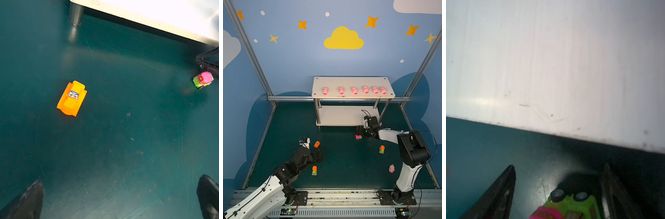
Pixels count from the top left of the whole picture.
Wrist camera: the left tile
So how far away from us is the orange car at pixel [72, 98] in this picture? 20.7 cm.
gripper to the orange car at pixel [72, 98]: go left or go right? Left.
